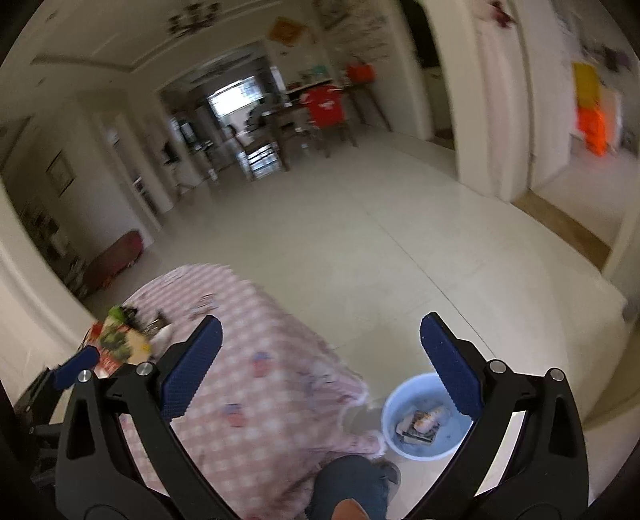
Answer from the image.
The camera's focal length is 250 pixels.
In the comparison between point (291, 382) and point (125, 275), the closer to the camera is point (291, 382).
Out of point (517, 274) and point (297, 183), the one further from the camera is point (297, 183).
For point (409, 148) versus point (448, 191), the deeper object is point (409, 148).
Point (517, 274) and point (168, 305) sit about 4.3 ft from each other.
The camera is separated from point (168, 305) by 1.3 ft.
